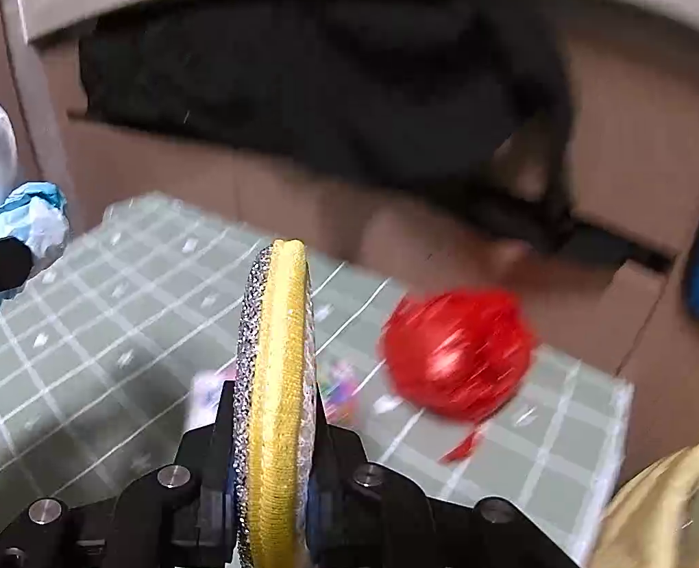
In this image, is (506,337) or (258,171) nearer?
(506,337)

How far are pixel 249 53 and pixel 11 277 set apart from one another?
12.11 inches

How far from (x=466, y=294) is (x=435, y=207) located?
0.082m

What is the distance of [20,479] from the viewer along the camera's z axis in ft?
0.680

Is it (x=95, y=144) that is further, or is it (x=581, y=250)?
(x=95, y=144)

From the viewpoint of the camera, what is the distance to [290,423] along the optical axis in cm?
7.6

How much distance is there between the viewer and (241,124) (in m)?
0.390

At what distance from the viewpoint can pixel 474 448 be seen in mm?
267

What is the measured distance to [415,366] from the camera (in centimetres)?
27.6

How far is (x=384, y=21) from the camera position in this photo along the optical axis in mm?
268

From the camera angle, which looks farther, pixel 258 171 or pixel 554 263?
pixel 258 171

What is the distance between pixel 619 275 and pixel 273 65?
13.13 inches

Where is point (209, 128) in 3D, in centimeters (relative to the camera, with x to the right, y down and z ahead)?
(-14.7, -17.1, 41.8)

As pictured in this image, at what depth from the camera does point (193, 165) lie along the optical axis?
48.6 centimetres

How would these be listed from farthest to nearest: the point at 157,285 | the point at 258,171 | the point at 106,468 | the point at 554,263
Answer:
the point at 258,171, the point at 157,285, the point at 554,263, the point at 106,468

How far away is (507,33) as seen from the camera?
0.717 ft

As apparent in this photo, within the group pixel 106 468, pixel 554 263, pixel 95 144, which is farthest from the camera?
pixel 95 144

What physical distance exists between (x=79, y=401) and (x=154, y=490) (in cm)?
27.3

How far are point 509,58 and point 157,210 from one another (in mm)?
460

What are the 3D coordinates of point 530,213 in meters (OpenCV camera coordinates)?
(0.137, -0.051, 0.291)

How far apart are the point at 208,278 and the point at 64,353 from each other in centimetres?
16.1

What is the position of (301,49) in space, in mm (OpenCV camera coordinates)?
(-32, -192, 306)

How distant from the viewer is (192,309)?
1.206 ft
